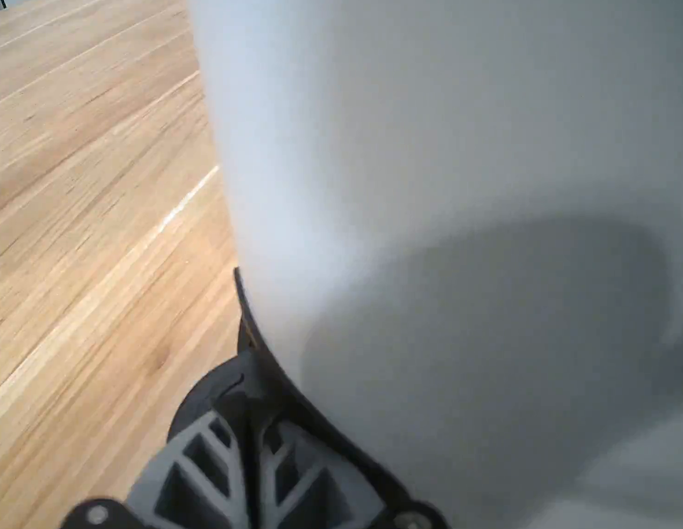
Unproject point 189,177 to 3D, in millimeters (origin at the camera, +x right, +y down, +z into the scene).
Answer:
(-81, -50, 238)

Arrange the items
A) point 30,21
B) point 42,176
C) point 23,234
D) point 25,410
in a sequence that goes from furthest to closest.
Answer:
1. point 30,21
2. point 42,176
3. point 23,234
4. point 25,410

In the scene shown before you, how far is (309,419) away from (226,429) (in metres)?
0.02

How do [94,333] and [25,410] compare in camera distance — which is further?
[94,333]

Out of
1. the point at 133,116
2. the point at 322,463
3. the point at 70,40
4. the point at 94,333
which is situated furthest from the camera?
the point at 70,40

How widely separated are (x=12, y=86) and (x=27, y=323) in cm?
33.5

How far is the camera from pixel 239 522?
0.223 feet

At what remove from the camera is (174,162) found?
0.25 m

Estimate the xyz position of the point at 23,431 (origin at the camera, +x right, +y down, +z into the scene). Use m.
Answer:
(-0.106, 0.056, 0.127)

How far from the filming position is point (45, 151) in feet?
0.87

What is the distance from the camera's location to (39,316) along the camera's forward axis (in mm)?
164

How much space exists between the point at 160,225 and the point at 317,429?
0.15 m

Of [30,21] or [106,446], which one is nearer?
[106,446]

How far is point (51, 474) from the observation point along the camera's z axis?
0.386 ft

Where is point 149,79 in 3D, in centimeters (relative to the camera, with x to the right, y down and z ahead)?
(-15.1, -15.3, 34.5)

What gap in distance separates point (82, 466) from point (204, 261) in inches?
3.81

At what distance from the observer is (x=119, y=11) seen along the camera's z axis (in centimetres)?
53.3

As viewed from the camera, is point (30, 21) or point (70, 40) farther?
point (30, 21)

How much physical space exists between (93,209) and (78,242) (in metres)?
0.03

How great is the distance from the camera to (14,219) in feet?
0.70

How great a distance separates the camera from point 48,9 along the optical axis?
0.62 m

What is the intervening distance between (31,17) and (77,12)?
0.11 metres

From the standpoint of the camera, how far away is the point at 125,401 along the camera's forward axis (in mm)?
138
